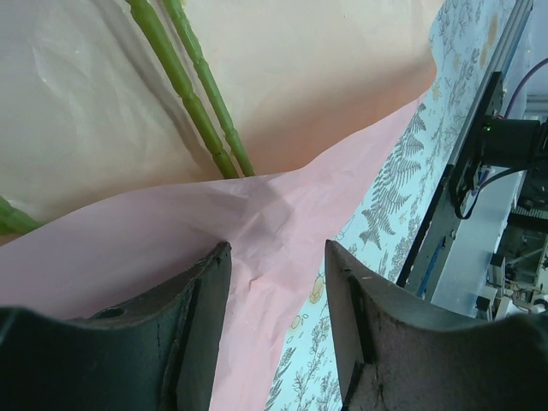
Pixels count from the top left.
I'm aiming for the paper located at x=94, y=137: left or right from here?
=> Left
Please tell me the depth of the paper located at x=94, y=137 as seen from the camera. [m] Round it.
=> 0.10 meters
